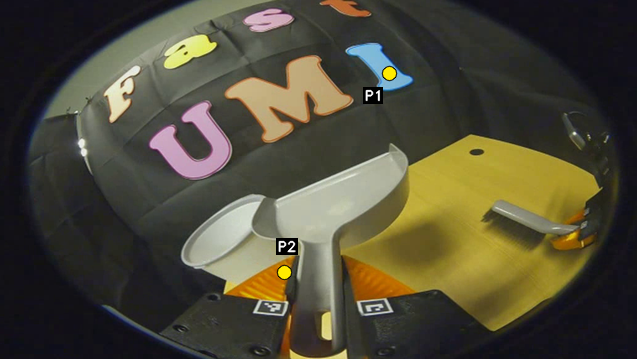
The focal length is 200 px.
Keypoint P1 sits 0.55 m from the camera.
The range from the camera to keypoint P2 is 0.10 m.
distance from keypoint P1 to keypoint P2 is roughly 0.70 m
